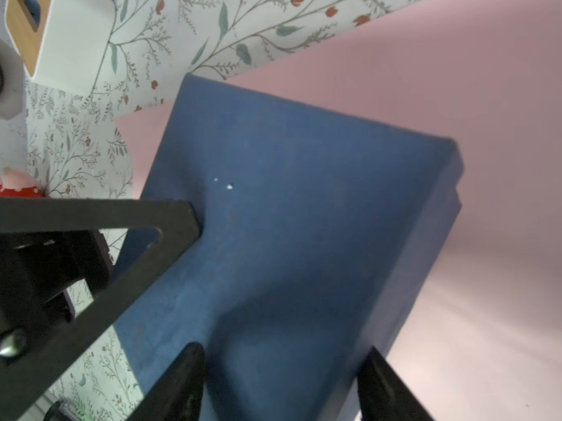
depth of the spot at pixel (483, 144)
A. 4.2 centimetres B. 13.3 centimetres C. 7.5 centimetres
B.
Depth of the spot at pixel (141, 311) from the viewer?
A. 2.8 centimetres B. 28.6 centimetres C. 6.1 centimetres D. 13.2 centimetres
D.
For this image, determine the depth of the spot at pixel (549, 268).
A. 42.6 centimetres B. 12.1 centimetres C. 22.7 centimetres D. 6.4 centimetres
B.
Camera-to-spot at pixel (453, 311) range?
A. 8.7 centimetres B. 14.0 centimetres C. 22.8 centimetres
B.
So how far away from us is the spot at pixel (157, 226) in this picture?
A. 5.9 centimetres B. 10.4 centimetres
B.
